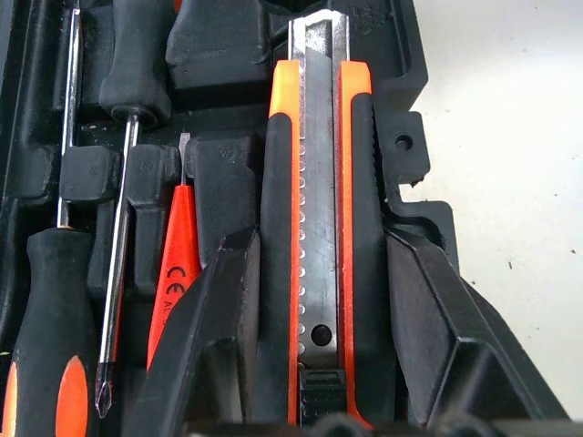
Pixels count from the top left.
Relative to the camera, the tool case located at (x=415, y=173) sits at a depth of 103 mm.
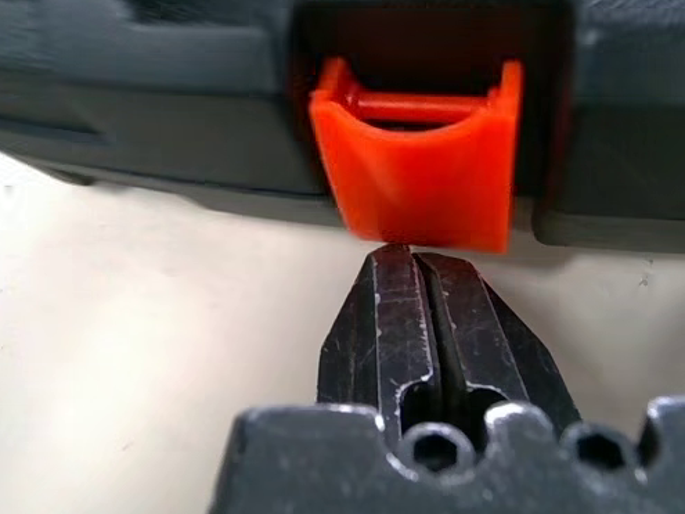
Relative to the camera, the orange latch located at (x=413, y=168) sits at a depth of 70 mm.
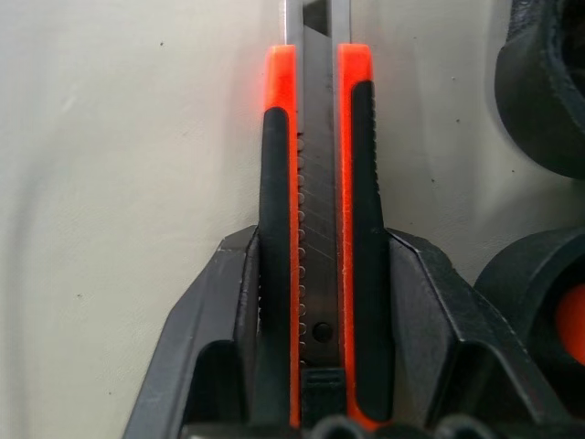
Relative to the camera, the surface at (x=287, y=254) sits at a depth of 87 mm.
